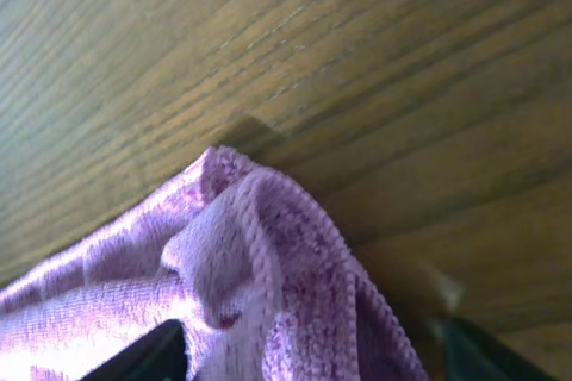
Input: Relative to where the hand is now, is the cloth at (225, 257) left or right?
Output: left
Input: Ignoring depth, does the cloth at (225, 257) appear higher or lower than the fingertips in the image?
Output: higher
